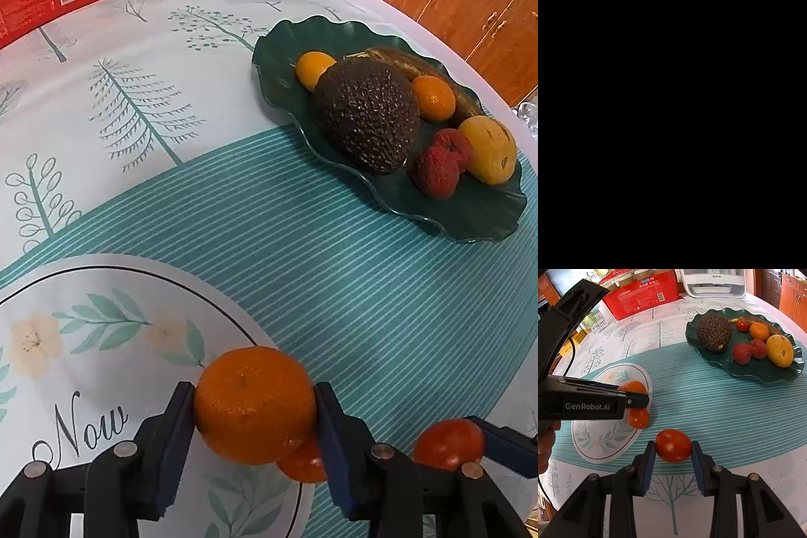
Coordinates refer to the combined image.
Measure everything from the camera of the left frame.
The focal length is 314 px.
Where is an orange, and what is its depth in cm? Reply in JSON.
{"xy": [254, 413], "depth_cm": 9.8}
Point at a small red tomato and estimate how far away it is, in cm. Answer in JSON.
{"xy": [302, 464], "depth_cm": 11.3}
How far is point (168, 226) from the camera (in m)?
0.149
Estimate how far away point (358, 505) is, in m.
0.063
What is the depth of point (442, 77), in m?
0.172
